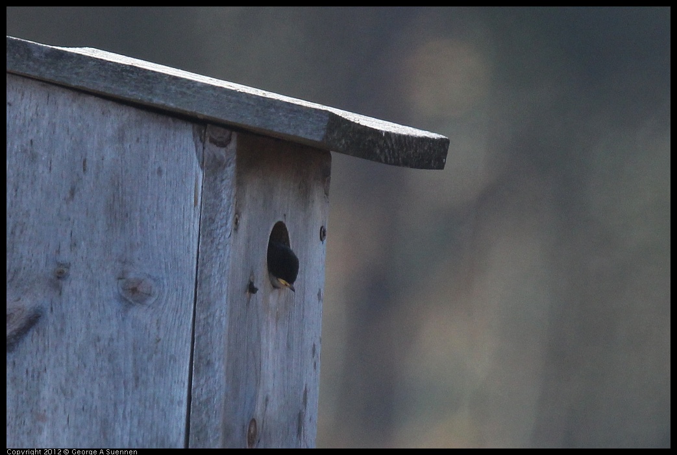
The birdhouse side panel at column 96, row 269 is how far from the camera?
The camera is 0.785 m from the birdhouse side panel at column 96, row 269.

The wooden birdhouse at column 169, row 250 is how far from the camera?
The camera is 0.778 m from the wooden birdhouse at column 169, row 250.

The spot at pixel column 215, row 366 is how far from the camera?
The camera is 0.771 m from the spot at pixel column 215, row 366.

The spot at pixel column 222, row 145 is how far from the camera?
The camera is 0.776 m from the spot at pixel column 222, row 145.

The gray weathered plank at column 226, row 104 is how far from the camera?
The camera is 0.759 m from the gray weathered plank at column 226, row 104.

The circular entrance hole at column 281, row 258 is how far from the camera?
The camera is 0.850 m from the circular entrance hole at column 281, row 258.

